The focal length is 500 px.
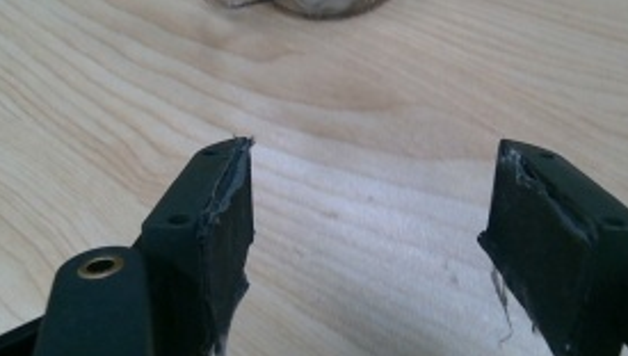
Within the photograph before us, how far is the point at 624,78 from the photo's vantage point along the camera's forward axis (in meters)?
0.18

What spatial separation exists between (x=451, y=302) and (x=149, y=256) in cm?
9.7

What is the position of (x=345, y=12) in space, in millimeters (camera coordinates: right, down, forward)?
(14, -70, 207)

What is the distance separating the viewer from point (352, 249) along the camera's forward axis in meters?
0.15

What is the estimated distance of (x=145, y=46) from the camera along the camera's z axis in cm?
21.3

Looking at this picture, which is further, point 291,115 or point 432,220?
point 291,115

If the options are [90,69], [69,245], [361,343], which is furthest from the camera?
[90,69]

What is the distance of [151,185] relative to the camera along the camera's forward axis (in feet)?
0.57

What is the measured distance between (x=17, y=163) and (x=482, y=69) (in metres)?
0.18

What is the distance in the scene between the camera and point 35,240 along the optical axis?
168 mm

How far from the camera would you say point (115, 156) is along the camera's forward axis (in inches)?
7.19

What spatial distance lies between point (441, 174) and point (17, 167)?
153mm

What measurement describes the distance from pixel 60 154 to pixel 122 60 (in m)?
0.05

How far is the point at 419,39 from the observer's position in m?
0.20

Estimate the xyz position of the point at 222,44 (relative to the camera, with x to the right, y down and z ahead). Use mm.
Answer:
(-38, -56, 208)

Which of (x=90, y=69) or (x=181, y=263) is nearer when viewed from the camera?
(x=181, y=263)

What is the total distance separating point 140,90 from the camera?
0.652ft

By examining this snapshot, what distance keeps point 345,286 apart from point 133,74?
125 mm

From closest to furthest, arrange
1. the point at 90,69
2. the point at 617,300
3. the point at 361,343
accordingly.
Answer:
the point at 617,300, the point at 361,343, the point at 90,69

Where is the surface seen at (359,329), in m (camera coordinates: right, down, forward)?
(0.013, 0.043, 0.141)

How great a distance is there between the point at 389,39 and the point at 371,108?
37mm

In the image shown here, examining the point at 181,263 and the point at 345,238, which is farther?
the point at 345,238

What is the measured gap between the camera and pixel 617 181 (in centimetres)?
15.6
